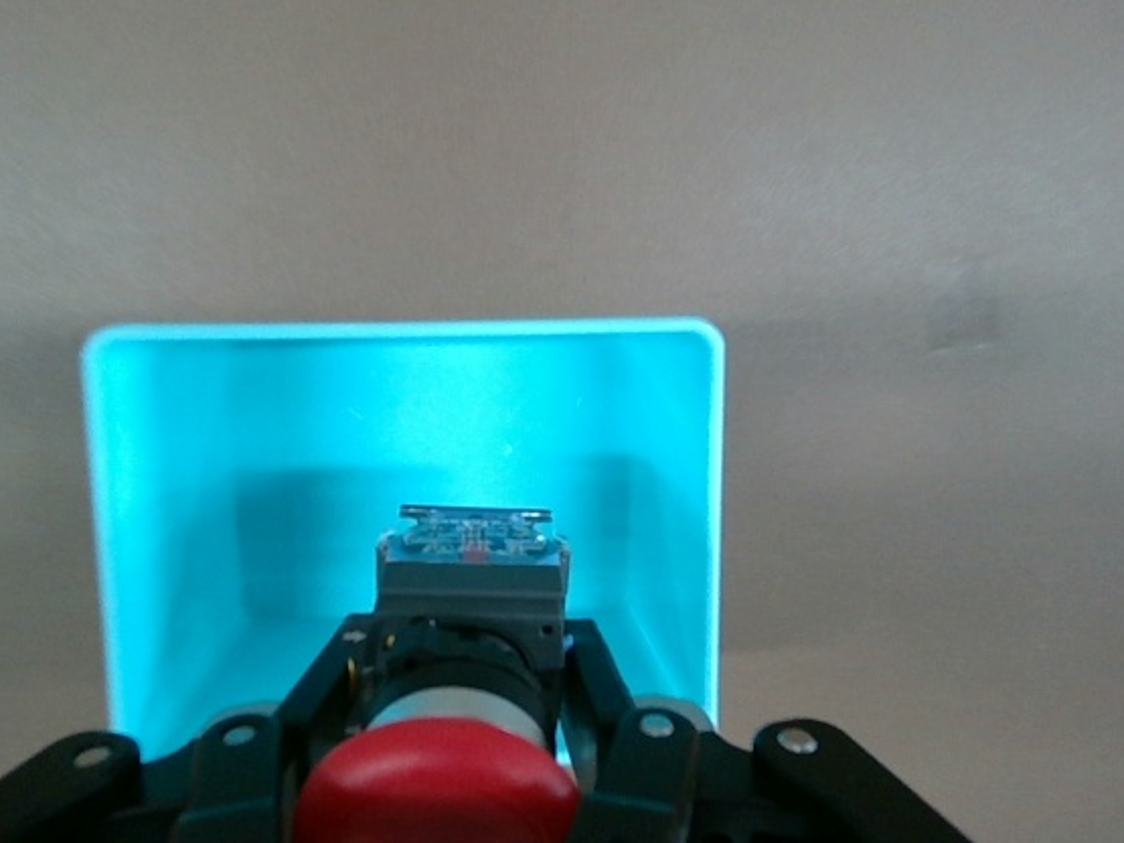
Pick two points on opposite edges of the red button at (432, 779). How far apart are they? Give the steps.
Physical size ≈ 3.3 cm
Edge pixels: (308, 779), (572, 779)
Size in the image = 572 − 308 = 264 px
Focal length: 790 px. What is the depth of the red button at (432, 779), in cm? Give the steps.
Distance = focal length × physical size / size in the image = 790 × 3.3 / 264 = 9.9 cm
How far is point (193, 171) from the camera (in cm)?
23.6
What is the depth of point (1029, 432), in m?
0.26
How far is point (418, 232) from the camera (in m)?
0.24
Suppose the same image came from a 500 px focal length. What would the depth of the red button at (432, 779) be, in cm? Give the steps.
Distance = focal length × physical size / size in the image = 500 × 3.3 / 264 = 6.2 cm
